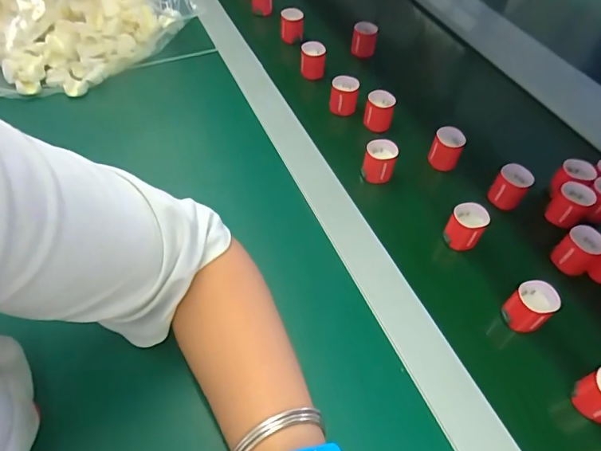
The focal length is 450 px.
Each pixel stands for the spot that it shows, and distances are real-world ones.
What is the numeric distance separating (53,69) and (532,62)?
1096 millimetres

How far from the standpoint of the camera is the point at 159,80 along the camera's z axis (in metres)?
0.582

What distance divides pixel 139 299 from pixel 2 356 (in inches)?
3.05

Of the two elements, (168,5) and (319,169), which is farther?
(168,5)

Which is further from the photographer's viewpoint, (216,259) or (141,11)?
(141,11)

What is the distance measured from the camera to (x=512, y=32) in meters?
1.099

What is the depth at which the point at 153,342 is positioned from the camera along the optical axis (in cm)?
30.9

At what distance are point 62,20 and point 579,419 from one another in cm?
68.0

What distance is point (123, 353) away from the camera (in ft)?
1.031

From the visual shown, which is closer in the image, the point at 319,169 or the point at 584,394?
the point at 584,394

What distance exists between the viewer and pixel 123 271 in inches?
9.98

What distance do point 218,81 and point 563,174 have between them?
0.411 m

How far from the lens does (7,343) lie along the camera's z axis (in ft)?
0.833

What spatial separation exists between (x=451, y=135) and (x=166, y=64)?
0.370m

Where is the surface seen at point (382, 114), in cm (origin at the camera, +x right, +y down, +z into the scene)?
(9.1, -12.3, 49.3)

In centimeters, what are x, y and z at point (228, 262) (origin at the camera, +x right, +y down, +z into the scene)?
(-4.9, 2.5, 30.2)

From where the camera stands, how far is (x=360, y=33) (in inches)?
22.89

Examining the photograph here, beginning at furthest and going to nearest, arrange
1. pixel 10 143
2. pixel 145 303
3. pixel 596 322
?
pixel 596 322, pixel 145 303, pixel 10 143

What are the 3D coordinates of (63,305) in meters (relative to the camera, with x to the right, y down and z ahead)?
(-0.125, 0.042, 0.236)

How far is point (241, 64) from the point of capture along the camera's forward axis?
23.02 inches

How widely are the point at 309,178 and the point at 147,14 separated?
0.326 metres

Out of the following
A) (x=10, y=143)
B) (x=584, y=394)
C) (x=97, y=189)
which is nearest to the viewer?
(x=10, y=143)

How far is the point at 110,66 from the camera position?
0.548 meters
